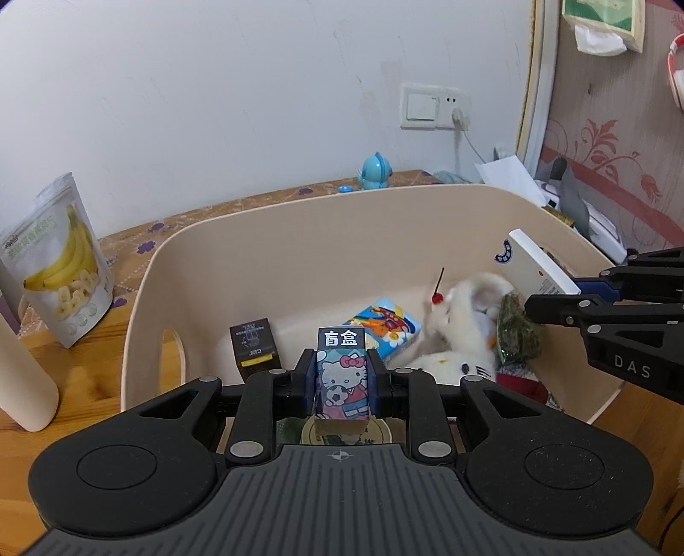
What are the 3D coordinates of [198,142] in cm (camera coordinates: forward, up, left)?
(41.5, 20.7, 21.4)

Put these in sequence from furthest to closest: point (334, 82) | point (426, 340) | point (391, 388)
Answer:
point (334, 82)
point (426, 340)
point (391, 388)

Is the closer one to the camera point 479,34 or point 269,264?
point 269,264

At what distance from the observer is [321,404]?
0.377 ft

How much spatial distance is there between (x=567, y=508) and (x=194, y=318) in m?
0.232

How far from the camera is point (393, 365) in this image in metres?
0.243

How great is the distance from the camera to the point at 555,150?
0.619 m

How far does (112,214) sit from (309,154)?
0.347m

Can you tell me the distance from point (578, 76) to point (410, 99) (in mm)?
447

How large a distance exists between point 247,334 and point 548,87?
2.749 ft

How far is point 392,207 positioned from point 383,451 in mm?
208

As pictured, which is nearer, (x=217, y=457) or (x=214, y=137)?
(x=217, y=457)

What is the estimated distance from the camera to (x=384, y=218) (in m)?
0.247

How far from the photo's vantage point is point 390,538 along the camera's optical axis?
0.037m

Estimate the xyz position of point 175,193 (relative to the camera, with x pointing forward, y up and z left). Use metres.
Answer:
(0.447, 0.137, 0.262)

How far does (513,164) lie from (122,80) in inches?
21.82

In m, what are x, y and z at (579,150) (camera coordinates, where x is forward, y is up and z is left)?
(0.553, 0.307, -0.570)

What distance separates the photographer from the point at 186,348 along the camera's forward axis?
7.47 inches

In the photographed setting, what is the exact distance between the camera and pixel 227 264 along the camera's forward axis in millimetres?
221

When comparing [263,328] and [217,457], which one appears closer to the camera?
[217,457]

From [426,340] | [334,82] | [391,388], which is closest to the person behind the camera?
[391,388]

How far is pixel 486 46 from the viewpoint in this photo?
0.491 m

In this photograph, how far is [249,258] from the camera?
0.740 ft
